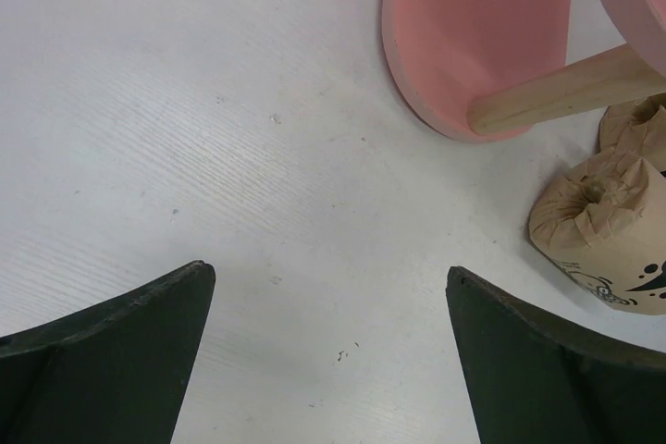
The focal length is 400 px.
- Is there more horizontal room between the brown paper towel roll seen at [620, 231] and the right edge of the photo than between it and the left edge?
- no
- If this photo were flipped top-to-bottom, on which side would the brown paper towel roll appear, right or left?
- right
